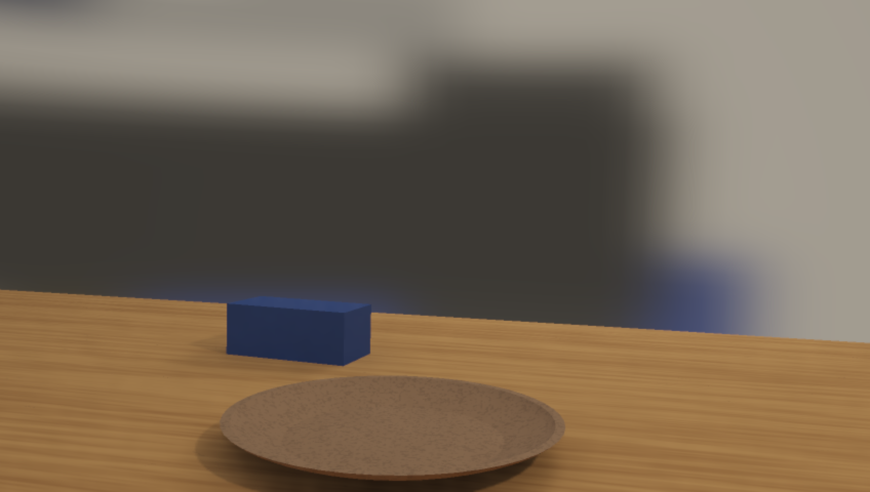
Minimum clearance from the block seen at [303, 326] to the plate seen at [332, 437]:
3.3 in
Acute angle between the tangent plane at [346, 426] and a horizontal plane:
0°
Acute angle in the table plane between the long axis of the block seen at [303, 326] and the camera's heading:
72°
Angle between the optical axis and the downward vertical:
86°
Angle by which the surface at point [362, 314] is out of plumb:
1°
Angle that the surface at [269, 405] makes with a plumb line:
64°
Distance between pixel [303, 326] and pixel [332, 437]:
6.8 in
